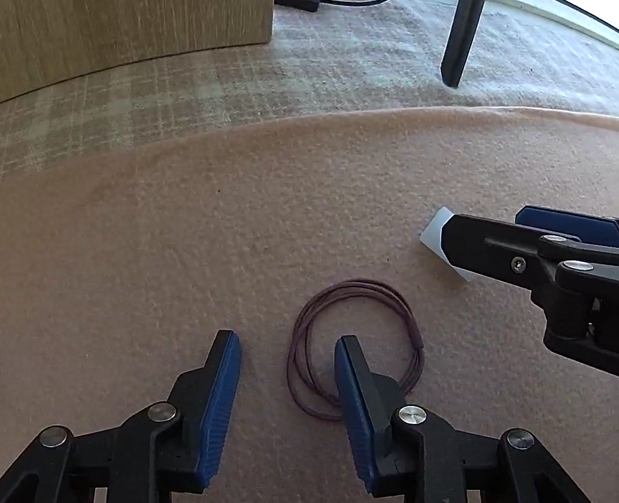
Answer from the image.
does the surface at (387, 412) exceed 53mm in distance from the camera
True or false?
True.
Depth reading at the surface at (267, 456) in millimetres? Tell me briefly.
106mm or so.
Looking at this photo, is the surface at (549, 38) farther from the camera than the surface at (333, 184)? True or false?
True.
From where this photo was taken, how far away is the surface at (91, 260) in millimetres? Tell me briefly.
121mm, roughly.
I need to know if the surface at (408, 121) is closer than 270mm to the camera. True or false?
True.
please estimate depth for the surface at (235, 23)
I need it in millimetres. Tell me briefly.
Looks like 171mm.
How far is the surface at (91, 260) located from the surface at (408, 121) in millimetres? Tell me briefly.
About 159mm.
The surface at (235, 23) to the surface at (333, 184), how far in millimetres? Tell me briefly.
Just about 110mm.
